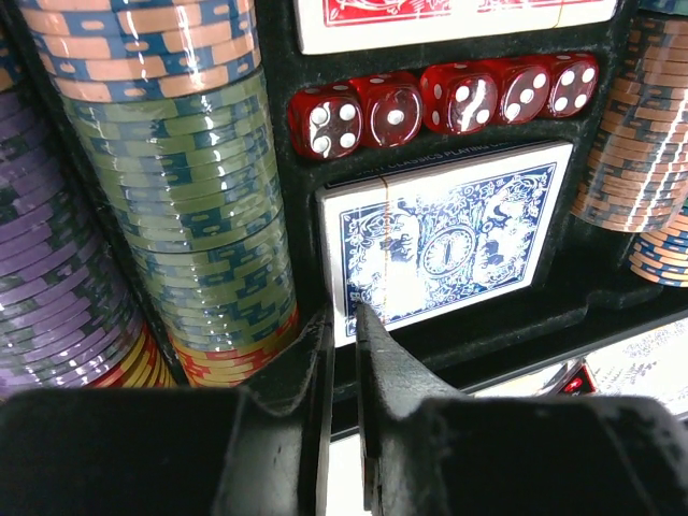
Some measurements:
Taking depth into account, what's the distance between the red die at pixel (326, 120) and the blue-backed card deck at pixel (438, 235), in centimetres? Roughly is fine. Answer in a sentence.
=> The actual distance between the red die at pixel (326, 120) and the blue-backed card deck at pixel (438, 235) is close to 6 centimetres.
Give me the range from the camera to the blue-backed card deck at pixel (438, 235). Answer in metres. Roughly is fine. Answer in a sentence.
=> The distance from the camera to the blue-backed card deck at pixel (438, 235) is 0.14 metres.
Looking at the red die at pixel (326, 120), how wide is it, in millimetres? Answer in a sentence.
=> Side to side, the width of the red die at pixel (326, 120) is about 19 millimetres.
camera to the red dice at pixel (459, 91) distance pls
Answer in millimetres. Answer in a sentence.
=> The distance between the lens and the red dice at pixel (459, 91) is 116 millimetres.
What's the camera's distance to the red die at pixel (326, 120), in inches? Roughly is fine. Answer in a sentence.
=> The distance from the camera to the red die at pixel (326, 120) is 4 inches.
